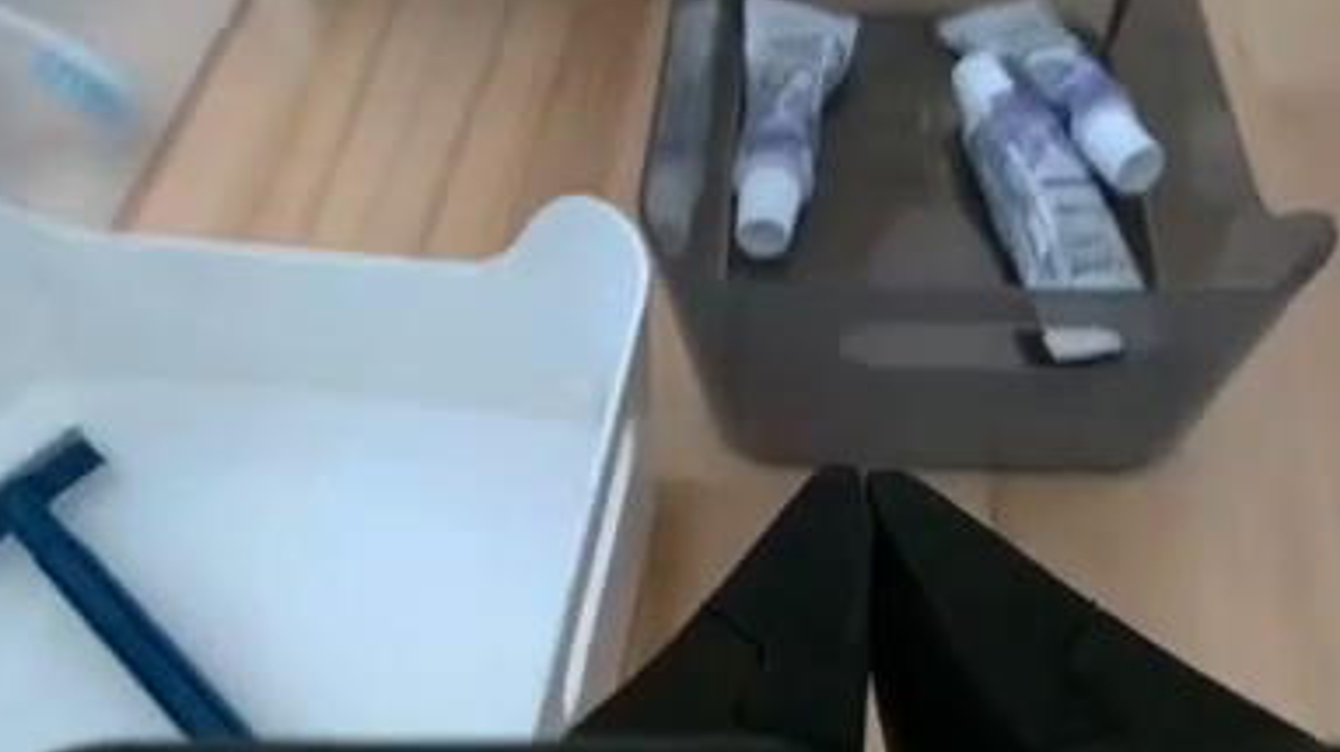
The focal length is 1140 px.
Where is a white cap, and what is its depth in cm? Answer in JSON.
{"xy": [767, 215], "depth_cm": 30.0}
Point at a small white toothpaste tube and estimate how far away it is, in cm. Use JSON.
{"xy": [799, 36], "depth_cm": 34.7}
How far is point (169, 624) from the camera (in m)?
0.253
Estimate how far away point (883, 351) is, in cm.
23.2
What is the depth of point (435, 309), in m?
0.256
